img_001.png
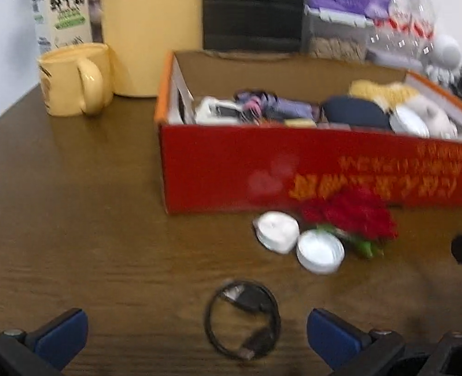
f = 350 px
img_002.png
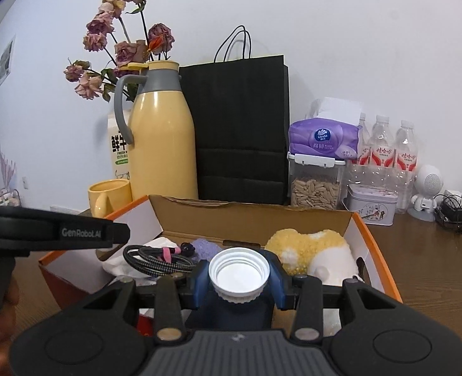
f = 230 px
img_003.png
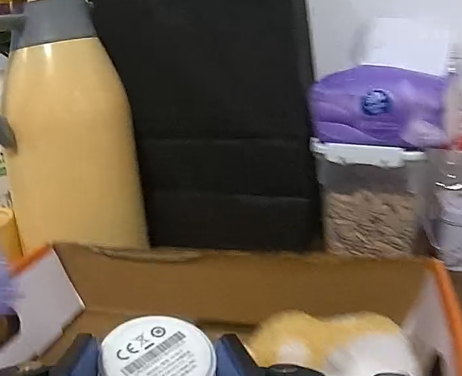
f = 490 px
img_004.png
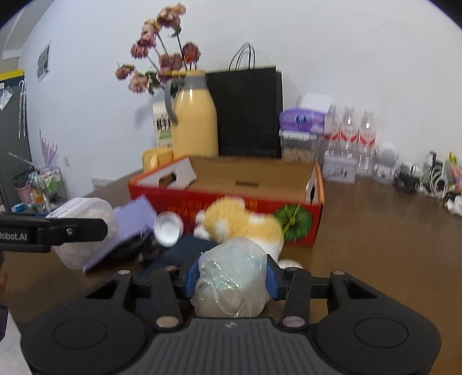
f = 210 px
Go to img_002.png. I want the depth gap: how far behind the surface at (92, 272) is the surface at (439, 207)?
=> Approximately 18 cm.
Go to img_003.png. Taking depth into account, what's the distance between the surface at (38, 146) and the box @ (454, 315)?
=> roughly 37 cm
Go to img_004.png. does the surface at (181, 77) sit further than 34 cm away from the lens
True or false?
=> True.
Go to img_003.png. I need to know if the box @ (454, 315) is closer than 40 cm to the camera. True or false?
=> True.
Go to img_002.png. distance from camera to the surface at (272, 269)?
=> Looks like 12 cm.
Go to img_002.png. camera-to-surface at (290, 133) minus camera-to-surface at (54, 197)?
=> That's about -55 cm.
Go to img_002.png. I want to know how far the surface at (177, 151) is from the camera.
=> That's 41 cm.
